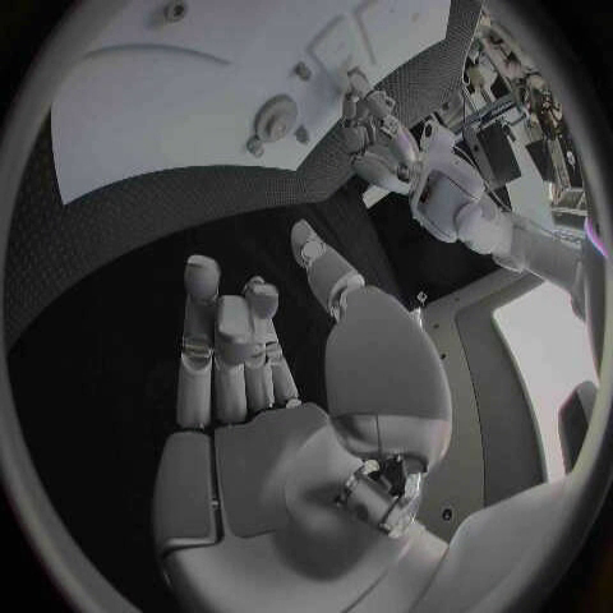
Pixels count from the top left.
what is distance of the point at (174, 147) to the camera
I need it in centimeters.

Approximately 12.1 cm.

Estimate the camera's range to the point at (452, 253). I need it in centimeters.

Approximately 208.5 cm.

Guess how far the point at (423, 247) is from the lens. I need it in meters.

Approximately 2.323 m.

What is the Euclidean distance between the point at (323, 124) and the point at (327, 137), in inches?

Approximately 2.2 in.

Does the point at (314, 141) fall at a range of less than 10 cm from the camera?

No.

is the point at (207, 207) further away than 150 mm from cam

Yes.

